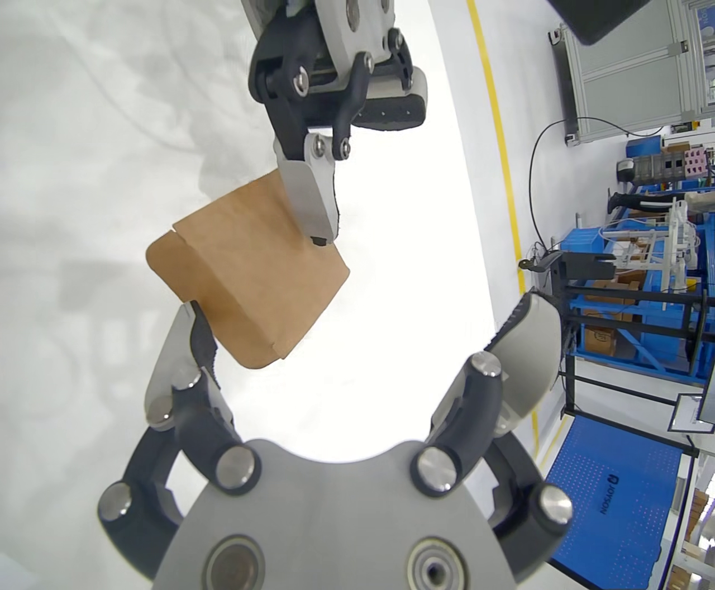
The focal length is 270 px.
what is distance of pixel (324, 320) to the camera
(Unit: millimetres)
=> 279
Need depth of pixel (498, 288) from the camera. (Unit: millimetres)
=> 1763
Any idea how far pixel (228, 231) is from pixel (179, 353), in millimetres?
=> 54
